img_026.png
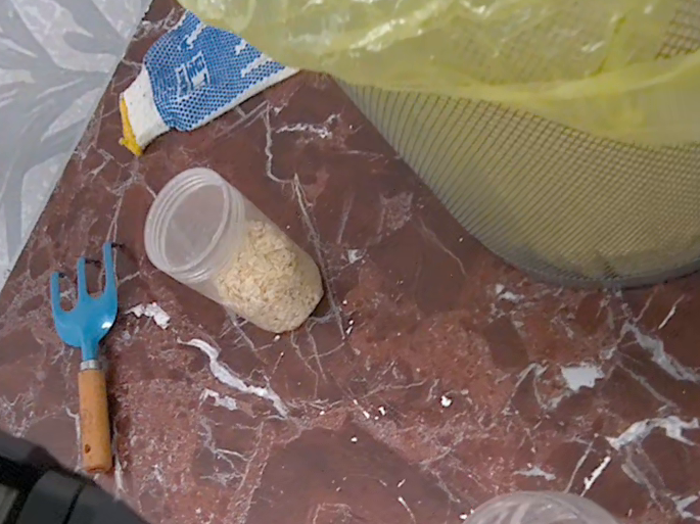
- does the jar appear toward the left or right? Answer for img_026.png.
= left
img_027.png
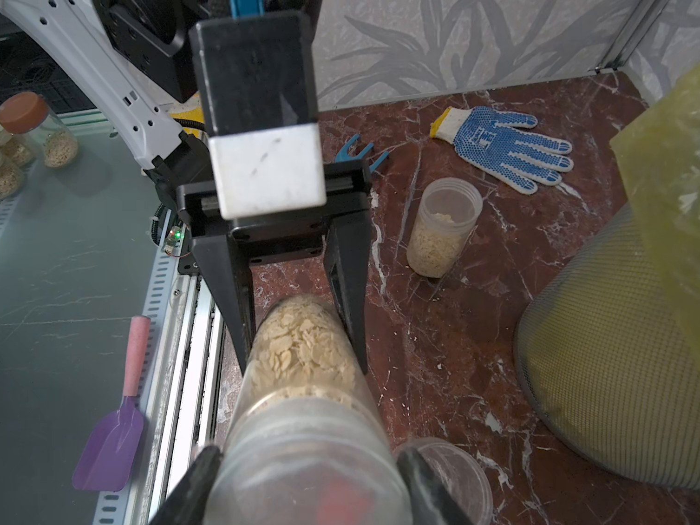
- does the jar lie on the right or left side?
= left
